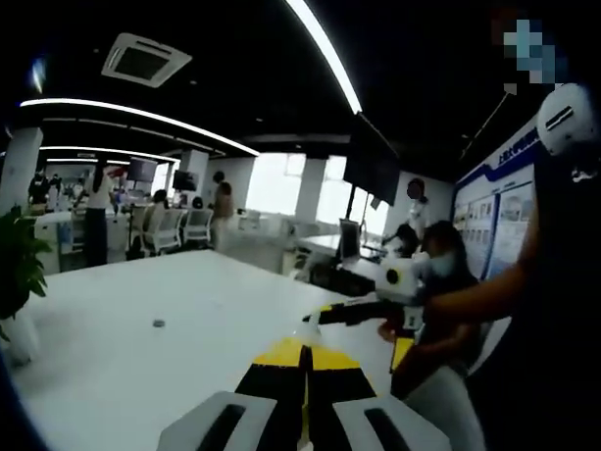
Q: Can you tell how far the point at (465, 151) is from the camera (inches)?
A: 95.2 in
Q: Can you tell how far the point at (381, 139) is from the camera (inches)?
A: 39.9 in
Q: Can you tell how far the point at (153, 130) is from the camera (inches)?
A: 133.5 in
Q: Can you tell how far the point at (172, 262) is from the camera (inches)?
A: 34.8 in
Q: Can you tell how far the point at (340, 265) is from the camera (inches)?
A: 39.0 in
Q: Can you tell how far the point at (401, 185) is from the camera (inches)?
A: 147.4 in
